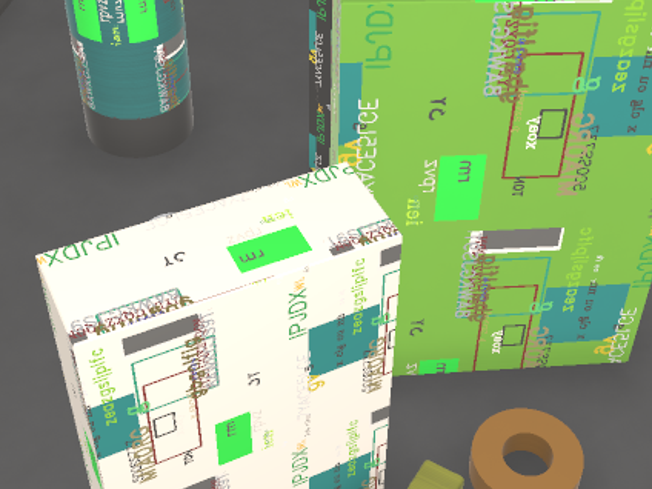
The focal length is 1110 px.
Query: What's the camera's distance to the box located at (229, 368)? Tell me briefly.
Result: Somewhere near 544 millimetres.
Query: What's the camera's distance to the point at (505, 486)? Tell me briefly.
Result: Somewhere near 669 millimetres.
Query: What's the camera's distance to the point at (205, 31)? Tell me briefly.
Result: Somewhere near 1044 millimetres.
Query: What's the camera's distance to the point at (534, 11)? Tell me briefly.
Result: Somewhere near 552 millimetres.
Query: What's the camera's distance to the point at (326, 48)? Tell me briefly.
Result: Somewhere near 802 millimetres.
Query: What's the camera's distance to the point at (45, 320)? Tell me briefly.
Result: Somewhere near 788 millimetres.
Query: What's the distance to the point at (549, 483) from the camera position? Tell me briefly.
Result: Somewhere near 670 millimetres.
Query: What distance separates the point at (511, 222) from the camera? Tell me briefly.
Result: That's 657 millimetres.
